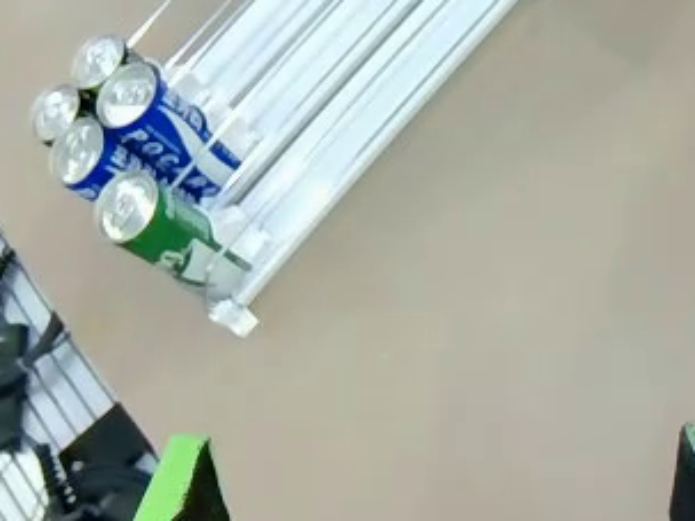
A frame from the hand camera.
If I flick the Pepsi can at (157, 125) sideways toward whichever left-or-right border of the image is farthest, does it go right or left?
right
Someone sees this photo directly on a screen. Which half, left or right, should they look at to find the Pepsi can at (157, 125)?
left
